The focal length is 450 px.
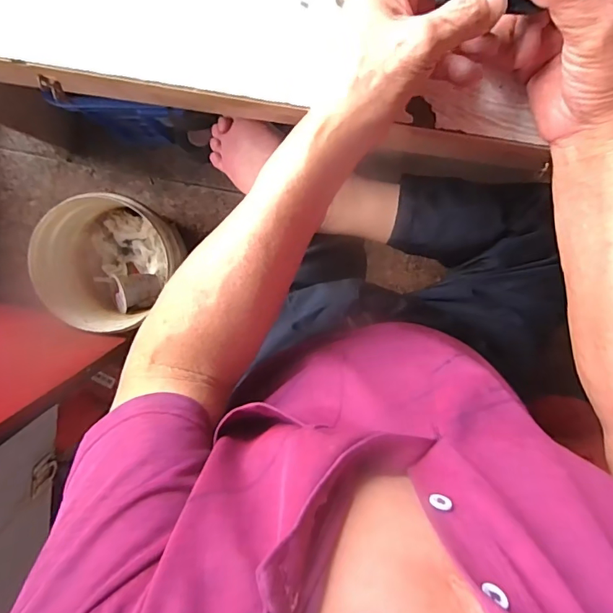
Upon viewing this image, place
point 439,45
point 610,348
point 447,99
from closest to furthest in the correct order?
point 439,45, point 610,348, point 447,99

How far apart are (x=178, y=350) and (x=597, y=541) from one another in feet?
0.888

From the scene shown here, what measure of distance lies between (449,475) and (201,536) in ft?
0.454

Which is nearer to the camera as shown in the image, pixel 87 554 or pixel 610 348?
pixel 87 554

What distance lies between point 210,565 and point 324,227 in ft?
1.277

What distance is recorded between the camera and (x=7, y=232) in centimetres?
106.5

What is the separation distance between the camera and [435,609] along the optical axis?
0.615 ft

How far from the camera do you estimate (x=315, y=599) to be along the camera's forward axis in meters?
0.191

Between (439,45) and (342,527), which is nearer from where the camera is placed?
(342,527)

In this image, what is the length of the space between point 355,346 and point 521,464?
15.8 centimetres

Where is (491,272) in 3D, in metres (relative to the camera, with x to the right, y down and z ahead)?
(0.230, -0.042, 0.561)

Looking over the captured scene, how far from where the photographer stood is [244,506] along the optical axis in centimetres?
24.5

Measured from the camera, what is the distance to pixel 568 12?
25.3cm

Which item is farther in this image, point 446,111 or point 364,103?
point 446,111

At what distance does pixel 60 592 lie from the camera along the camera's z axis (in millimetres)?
210

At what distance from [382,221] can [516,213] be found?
0.159 m

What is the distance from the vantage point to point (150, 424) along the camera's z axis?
28.8cm

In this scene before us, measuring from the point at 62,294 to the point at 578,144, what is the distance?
0.953 metres

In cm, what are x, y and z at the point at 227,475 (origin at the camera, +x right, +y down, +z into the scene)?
(-4.8, 10.2, 27.2)

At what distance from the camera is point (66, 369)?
0.846m

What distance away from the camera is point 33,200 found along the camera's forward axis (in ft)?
3.533

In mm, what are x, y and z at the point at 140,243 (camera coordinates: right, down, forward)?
(-373, -143, 1016)

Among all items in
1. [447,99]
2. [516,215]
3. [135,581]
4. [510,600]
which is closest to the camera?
[510,600]
